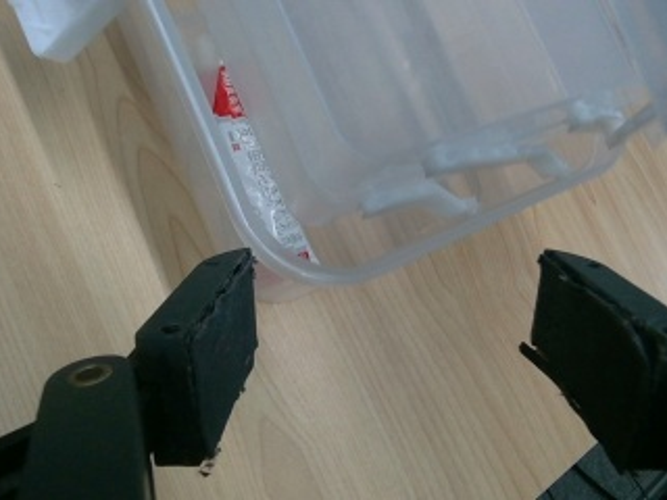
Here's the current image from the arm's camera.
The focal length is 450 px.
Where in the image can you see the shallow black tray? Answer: not in frame
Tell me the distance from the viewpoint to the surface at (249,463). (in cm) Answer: 21.3 cm
